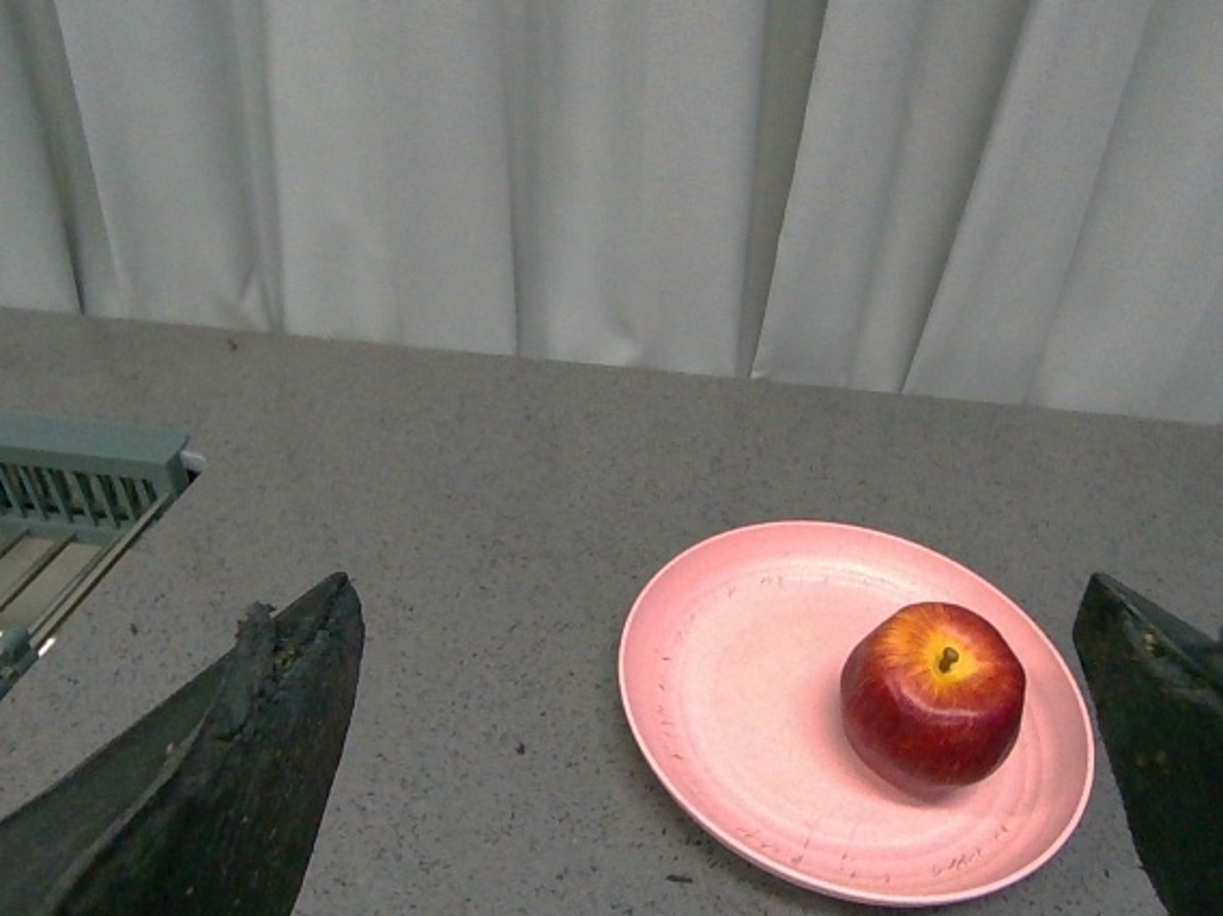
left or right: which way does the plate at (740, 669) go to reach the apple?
right
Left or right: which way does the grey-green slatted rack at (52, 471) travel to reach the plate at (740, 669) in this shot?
right
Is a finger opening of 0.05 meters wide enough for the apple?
No
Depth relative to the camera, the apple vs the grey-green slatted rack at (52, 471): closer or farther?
closer
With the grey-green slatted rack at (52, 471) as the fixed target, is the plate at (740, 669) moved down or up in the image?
up
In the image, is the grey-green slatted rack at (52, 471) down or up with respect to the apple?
up
